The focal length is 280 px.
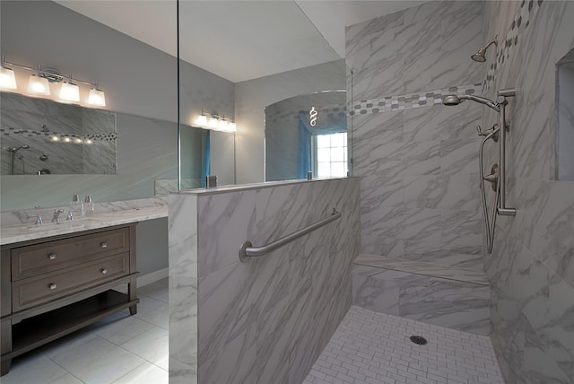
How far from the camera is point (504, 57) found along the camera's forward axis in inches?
62.4

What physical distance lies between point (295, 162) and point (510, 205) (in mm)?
1212

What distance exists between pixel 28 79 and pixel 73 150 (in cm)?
59

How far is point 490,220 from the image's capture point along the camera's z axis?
1974 millimetres

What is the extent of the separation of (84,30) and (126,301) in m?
2.41

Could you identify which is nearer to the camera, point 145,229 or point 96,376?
point 96,376

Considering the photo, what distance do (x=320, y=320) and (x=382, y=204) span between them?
1.33 meters

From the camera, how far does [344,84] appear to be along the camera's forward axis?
258 cm

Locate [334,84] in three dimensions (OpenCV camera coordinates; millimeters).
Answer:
(396, -902, 2324)

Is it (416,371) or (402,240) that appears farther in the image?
(402,240)

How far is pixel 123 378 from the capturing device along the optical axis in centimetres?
158

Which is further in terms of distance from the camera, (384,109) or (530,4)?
(384,109)

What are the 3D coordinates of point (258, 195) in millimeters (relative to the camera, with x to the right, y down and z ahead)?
(-118, 13, 1151)

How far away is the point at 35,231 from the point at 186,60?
1.46m

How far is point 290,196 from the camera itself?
1.38 meters

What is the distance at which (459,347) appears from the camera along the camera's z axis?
186cm

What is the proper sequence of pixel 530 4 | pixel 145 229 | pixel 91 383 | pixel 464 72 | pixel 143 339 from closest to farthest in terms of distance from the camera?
pixel 530 4
pixel 91 383
pixel 143 339
pixel 464 72
pixel 145 229

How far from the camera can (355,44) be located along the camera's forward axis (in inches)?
109

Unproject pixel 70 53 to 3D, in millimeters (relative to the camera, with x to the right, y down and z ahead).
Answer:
(-1868, -1195, 2383)

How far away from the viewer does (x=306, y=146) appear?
6.60 feet

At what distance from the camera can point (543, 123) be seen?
1034 millimetres

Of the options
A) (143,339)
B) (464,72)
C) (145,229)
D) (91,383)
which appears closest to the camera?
(91,383)

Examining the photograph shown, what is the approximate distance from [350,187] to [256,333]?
5.14ft
